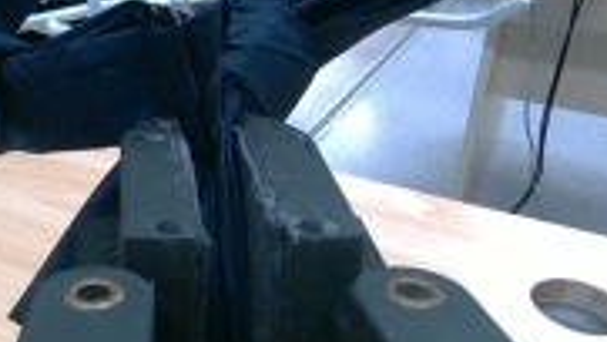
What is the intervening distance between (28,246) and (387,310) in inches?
15.77

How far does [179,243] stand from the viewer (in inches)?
3.03

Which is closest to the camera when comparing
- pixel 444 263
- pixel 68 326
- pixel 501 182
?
pixel 68 326

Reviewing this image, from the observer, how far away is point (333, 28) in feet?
0.443

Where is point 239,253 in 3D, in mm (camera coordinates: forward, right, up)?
(95, -8, -11)

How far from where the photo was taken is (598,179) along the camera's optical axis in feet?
6.394

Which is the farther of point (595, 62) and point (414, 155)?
point (414, 155)

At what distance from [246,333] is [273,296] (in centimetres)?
1.4

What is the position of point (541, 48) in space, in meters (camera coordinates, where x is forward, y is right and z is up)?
(1.470, 0.432, 0.231)

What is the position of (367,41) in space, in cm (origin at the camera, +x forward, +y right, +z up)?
(278.9, 22.2, 48.0)

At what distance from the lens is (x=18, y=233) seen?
441 millimetres

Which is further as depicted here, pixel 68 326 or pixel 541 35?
pixel 541 35

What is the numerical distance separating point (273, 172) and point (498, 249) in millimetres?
416

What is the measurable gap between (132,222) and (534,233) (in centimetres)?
46.0

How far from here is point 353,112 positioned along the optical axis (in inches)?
88.03

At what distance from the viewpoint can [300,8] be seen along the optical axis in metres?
0.131

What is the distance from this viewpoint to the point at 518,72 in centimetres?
150.9

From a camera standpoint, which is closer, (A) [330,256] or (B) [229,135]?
(A) [330,256]

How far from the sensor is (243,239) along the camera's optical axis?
95 mm

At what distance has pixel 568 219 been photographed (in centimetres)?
177.4

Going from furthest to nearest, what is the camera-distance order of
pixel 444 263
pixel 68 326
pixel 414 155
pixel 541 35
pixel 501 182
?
pixel 414 155 → pixel 501 182 → pixel 541 35 → pixel 444 263 → pixel 68 326

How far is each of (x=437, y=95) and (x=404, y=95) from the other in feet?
0.335
